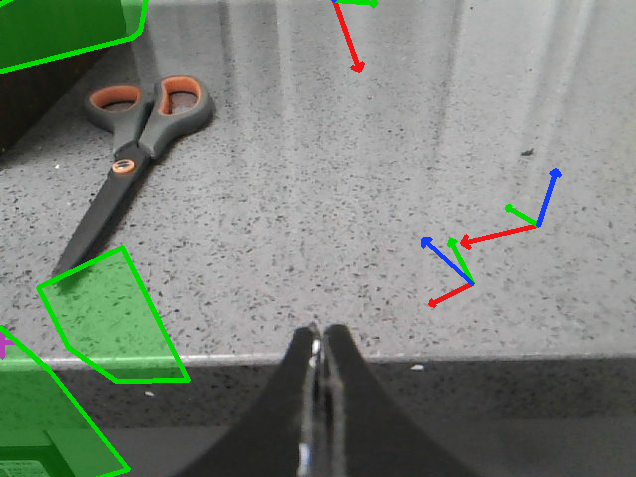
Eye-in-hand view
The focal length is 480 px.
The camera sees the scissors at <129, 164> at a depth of 24.6cm.
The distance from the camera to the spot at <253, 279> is 19.3cm.
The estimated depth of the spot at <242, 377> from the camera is 16.4cm.
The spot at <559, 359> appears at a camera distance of 16.2cm.
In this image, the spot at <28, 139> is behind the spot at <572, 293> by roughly 10.0cm.
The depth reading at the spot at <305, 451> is 6.6cm.
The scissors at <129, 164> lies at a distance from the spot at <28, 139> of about 8.7cm.
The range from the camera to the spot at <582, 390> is 16.8cm.
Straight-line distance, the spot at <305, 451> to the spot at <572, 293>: 15.5cm.
